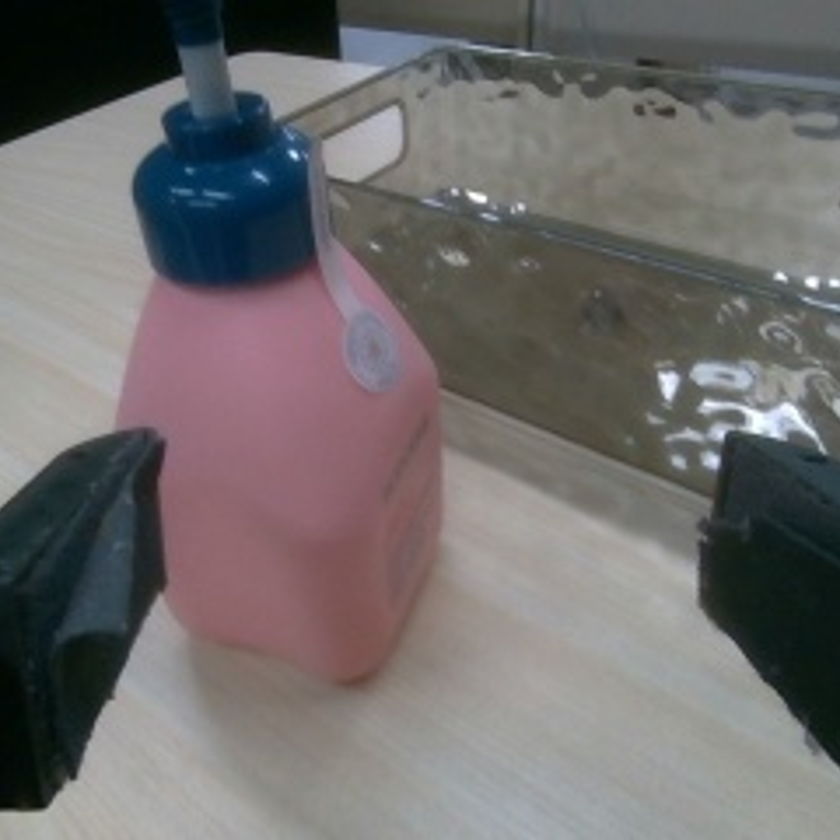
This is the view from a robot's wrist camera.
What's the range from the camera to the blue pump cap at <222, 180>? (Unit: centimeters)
13.5
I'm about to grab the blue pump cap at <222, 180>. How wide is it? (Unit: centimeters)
3.2
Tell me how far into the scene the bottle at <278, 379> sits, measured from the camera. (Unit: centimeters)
14.7
